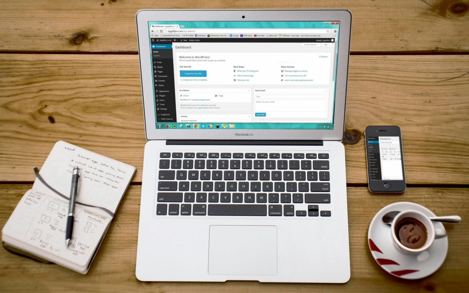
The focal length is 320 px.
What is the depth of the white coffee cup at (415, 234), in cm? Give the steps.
Edge pixels: (391, 233), (446, 233)
Real size parallel to the image plane: about 10.9 cm
Size in the image = 446 - 391 = 55 px
Depth = focal length * real size / size in the image = 320 * 10.9 / 55 = 63.4 cm
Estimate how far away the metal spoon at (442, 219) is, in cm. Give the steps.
Edge pixels: (382, 220), (460, 216)
Real size parallel to the image plane: about 15.8 cm
Size in the image = sqrt((460 - 382)^2 + (220 - 216)^2) = 78 px
Depth = focal length * real size / size in the image = 320 * 15.8 / 78 = 64.8 cm
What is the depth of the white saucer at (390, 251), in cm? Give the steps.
Edge pixels: (367, 240), (448, 240)
Real size parallel to the image plane: about 16.9 cm
Size in the image = 448 - 367 = 81 px
Depth = focal length * real size / size in the image = 320 * 16.9 / 81 = 66.8 cm
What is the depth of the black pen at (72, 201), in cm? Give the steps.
Edge pixels: (77, 166), (67, 247)
Real size parallel to the image plane: about 18.0 cm
Size in the image = sqrt((77 - 67)^2 + (247 - 166)^2) = 82 px
Depth = focal length * real size / size in the image = 320 * 18.0 / 82 = 70.2 cm
